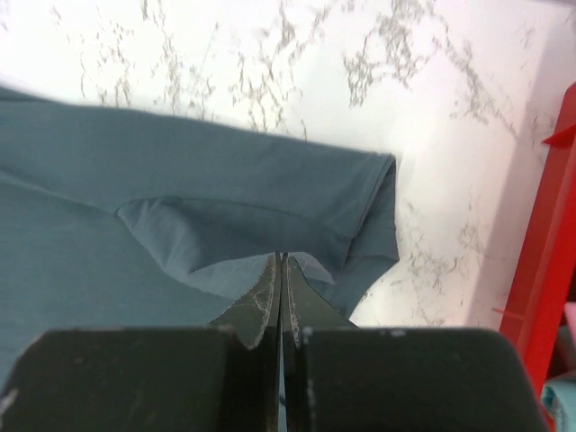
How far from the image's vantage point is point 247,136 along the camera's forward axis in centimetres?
32.5

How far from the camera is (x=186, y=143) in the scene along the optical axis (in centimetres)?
33.0

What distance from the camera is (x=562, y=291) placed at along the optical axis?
212 millimetres

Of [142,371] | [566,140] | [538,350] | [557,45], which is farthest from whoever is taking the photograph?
[557,45]

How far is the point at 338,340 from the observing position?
0.03 m

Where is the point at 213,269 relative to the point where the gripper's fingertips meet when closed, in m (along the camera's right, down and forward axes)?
(-0.059, 0.023, 0.144)

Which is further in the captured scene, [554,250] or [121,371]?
[554,250]

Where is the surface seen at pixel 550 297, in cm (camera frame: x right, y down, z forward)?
(16.1, 4.9, 21.3)

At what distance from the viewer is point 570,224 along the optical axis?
0.711 ft

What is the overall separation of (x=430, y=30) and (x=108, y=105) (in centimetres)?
31.6

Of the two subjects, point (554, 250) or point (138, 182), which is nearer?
point (554, 250)

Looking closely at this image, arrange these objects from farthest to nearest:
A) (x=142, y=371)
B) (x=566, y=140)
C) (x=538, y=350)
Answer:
1. (x=566, y=140)
2. (x=538, y=350)
3. (x=142, y=371)

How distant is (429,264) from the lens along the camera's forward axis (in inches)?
11.67

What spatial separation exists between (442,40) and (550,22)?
3.69 inches

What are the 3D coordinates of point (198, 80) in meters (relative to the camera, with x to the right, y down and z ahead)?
(-0.085, -0.131, 0.338)

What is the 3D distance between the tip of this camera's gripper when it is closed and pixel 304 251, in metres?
0.16

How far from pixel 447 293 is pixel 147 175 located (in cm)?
28.7

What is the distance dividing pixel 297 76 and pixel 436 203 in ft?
0.56

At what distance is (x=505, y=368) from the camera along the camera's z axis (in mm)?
31

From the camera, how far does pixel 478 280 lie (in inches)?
11.44

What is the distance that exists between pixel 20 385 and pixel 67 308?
1.145 feet

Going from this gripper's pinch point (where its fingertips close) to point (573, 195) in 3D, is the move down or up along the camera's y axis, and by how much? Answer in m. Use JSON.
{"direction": "up", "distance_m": 0.034}

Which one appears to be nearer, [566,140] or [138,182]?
[566,140]

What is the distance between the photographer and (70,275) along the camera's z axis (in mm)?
325

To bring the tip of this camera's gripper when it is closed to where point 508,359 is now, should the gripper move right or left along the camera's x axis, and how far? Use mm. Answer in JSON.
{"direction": "right", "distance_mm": 22}

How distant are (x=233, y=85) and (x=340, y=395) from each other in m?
0.34

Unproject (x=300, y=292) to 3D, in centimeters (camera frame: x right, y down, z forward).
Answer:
(0.4, 2.2, 10.2)
